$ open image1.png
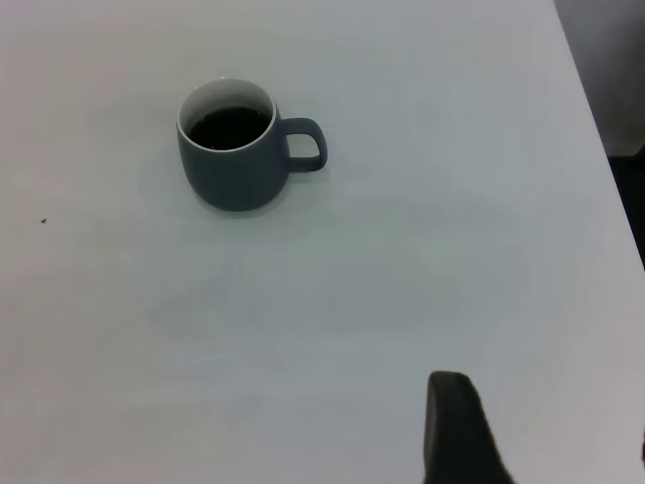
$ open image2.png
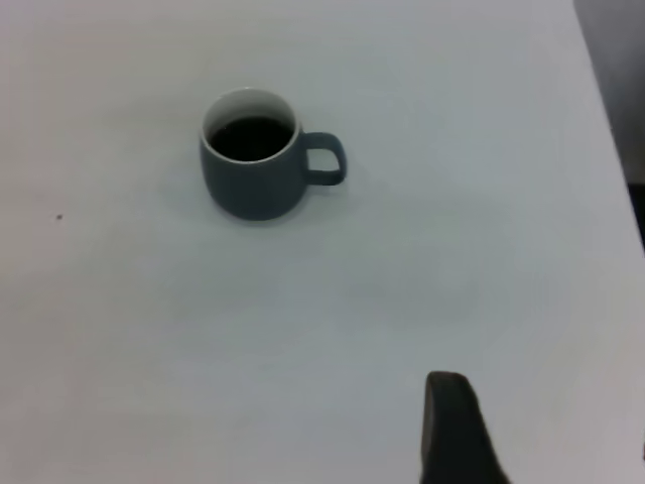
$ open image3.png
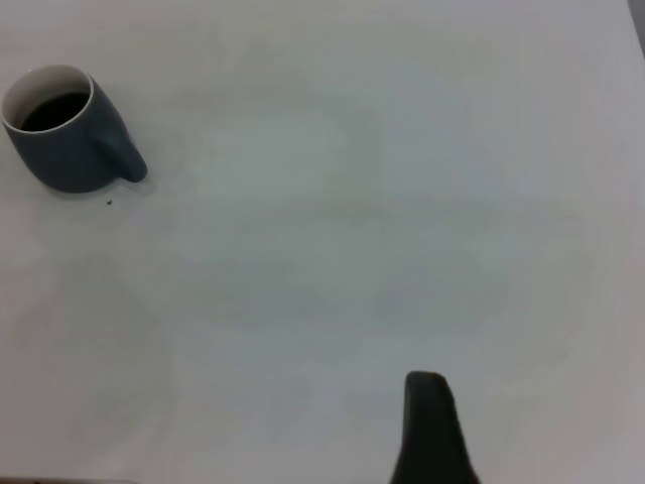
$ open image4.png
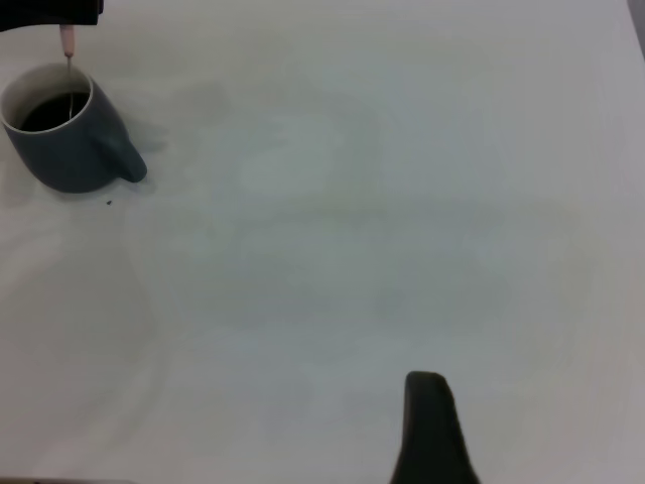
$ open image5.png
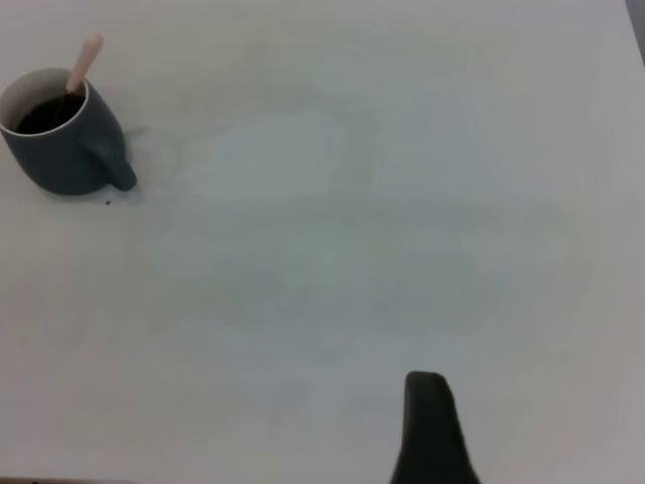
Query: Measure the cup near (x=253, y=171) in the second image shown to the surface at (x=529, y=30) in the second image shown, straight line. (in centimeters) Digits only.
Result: 34.4
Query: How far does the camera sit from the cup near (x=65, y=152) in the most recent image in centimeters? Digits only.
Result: 47.0
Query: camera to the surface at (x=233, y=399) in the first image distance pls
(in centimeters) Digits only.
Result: 42.6
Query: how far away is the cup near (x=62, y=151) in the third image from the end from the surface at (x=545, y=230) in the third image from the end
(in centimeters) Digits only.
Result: 37.9
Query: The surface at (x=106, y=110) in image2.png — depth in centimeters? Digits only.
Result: 54.4
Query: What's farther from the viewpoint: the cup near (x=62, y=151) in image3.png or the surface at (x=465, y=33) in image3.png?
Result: surface at (x=465, y=33) in image3.png
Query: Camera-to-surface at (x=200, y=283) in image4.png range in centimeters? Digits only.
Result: 47.5
